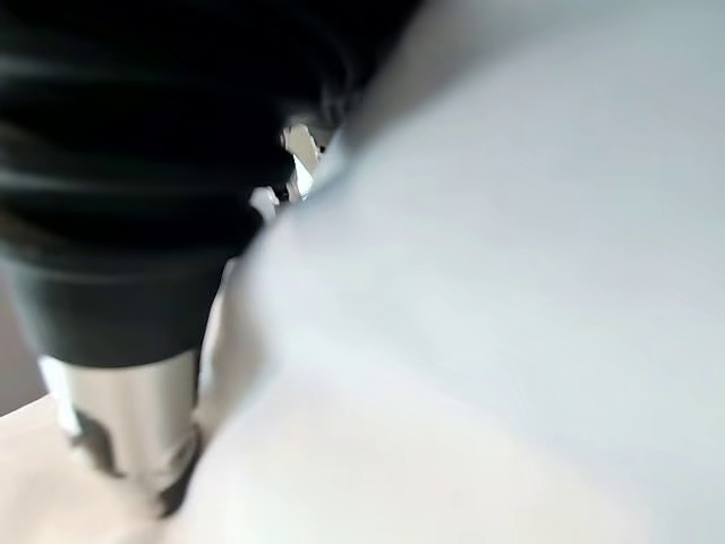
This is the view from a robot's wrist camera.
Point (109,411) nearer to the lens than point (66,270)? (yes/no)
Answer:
No
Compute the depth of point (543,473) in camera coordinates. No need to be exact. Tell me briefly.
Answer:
0.08 m, roughly.
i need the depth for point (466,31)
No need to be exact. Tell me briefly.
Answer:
Close to 0.09 m.
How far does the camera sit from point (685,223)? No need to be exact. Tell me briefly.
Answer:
Around 0.07 m.
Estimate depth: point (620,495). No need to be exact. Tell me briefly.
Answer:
Somewhere near 0.07 m.
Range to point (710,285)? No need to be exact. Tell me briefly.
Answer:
About 0.07 m from the camera.
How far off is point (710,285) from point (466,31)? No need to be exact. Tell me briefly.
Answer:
I get 0.08 m.
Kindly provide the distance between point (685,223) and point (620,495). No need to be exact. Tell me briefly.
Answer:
It's about 0.06 m.
